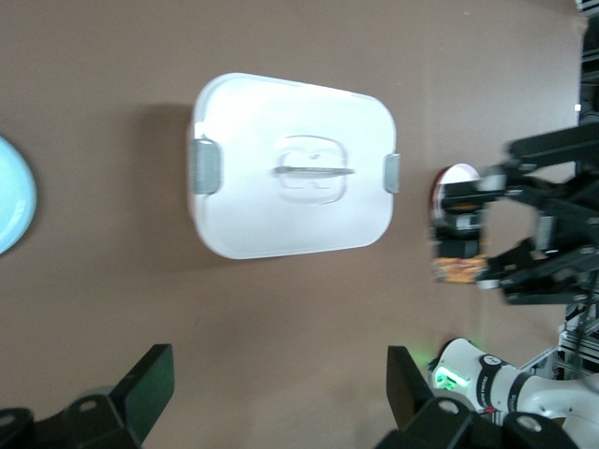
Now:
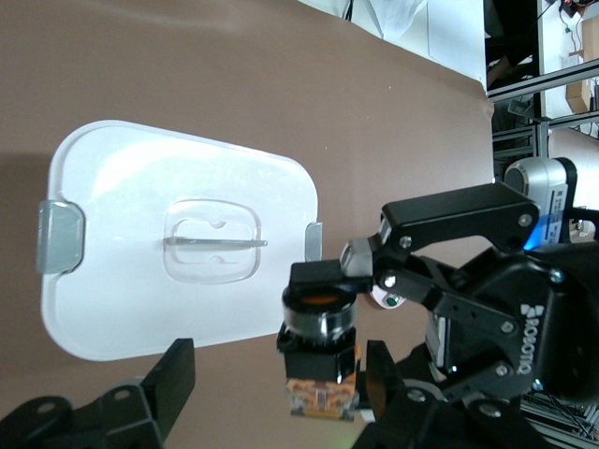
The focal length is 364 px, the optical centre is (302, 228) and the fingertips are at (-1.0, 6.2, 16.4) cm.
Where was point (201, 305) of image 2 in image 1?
[303, 221]
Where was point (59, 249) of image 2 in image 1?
[207, 175]
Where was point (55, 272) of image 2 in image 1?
[205, 193]
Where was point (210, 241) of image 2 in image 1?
[309, 170]
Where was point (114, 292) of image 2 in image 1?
[244, 208]
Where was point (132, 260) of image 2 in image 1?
[254, 185]
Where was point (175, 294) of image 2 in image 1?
[285, 212]
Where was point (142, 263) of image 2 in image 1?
[261, 187]
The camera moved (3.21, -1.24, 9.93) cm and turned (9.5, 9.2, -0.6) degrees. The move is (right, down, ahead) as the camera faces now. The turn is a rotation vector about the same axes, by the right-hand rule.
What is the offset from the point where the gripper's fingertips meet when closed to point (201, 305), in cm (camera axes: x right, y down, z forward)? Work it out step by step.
Same point in image 1: (303, 221)
Lens distortion: small
Corrected for the turn = (303, 221) rotated by (-9.5, -9.2, 0.6) degrees = (243, 282)
Parallax in x = 243 − 201 = 42 px
Pixels from centre = 243 − 302 = -59 px
Depth = (focal length × move right − pixels from centre × move ahead) / parallax = (364 × 3.21 − (-59) × 9.93) / 42 = (1168.44 − (-585.87)) / 42 = 1754.31 / 42 = 41.8 cm
Right of the camera = (x − centre x) × depth / focal length = (201 − 302) × 41.8 / 364 = -11.6 cm
Down from the camera = (y − centre y) × depth / focal length = (305 − 228) × 41.8 / 364 = 8.8 cm
Offset = (right, down, depth) − fingertips = (-11.6, 8.8, 41.8) − (-1.0, 6.2, 16.4) = (-10.6, 2.6, 25.4) cm
Between the fingers? no
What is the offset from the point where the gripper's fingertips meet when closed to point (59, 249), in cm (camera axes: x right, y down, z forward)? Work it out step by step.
Same point in image 1: (207, 175)
Lens distortion: small
Corrected for the turn = (207, 175) rotated by (-9.5, -9.2, 0.6) degrees = (143, 233)
Parallax in x = 143 − 59 = 84 px
Pixels from centre = 143 − 302 = -159 px
Depth = (focal length × move right − pixels from centre × move ahead) / parallax = (364 × 3.21 − (-159) × 9.93) / 84 = (1168.44 − (-1578.87)) / 84 = 2747.31 / 84 = 32.7 cm
Right of the camera ≈ -22.1 cm
Down from the camera ≈ 1.9 cm
Offset = (right, down, depth) − fingertips = (-22.1, 1.9, 32.7) − (-1.0, 6.2, 16.4) = (-21.1, -4.3, 16.3) cm
Between the fingers? no
